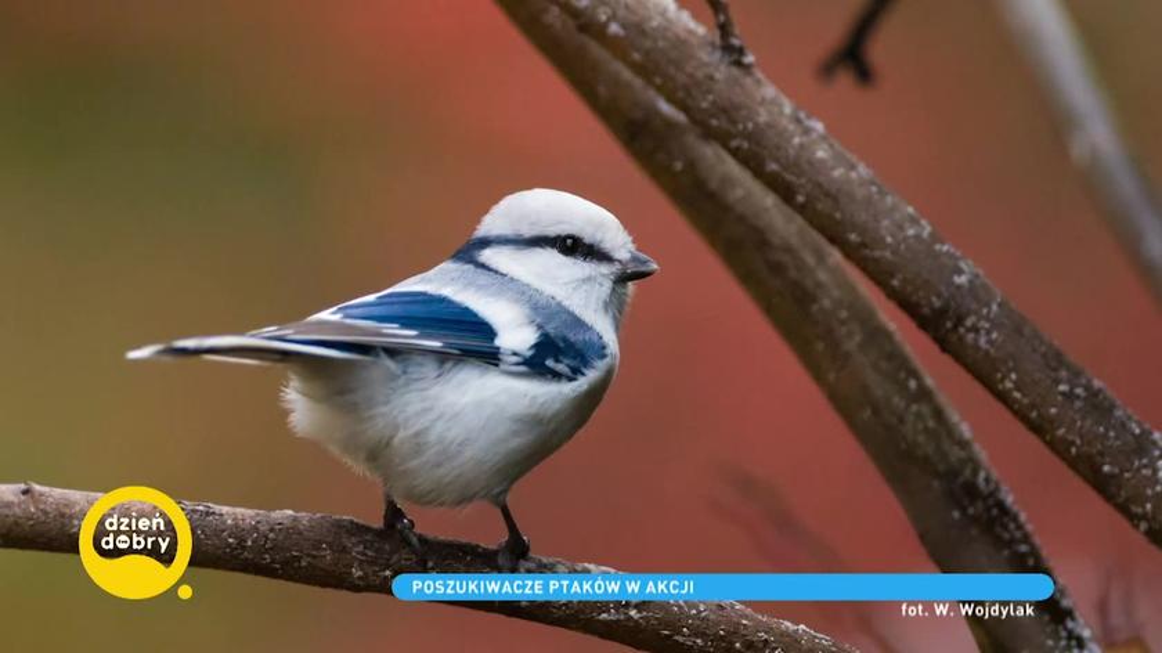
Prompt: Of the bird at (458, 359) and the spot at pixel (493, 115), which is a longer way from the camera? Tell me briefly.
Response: Farther: the spot at pixel (493, 115)

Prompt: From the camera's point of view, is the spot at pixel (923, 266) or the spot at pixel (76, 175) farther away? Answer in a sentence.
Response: The spot at pixel (76, 175) is deeper.

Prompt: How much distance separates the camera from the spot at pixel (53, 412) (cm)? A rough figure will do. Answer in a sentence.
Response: Its depth is about 47 cm.

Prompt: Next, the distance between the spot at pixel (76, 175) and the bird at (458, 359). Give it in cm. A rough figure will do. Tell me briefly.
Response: Around 16 cm, point to point.

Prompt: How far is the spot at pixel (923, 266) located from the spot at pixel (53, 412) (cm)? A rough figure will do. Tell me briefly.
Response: Roughly 21 cm in a straight line.

